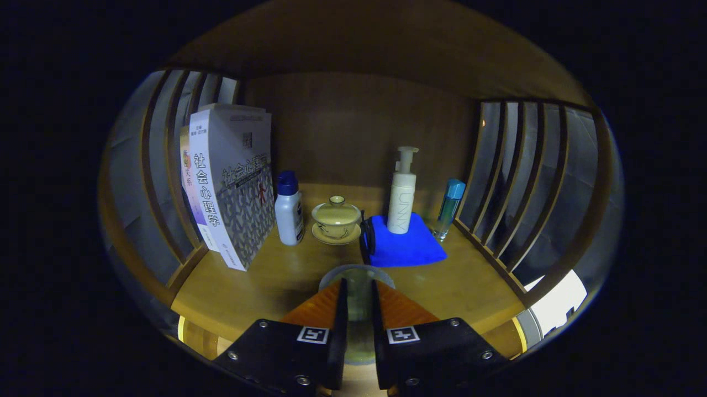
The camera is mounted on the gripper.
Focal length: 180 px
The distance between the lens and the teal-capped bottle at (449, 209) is 315 mm.
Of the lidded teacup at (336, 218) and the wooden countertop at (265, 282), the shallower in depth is the wooden countertop.
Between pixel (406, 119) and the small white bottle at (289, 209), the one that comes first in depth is the small white bottle at (289, 209).
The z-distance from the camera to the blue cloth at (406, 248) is 285 mm.
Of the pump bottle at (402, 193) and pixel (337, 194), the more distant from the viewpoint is pixel (337, 194).
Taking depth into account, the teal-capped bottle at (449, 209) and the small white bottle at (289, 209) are 283 mm apart.
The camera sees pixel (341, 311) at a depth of 87 mm.
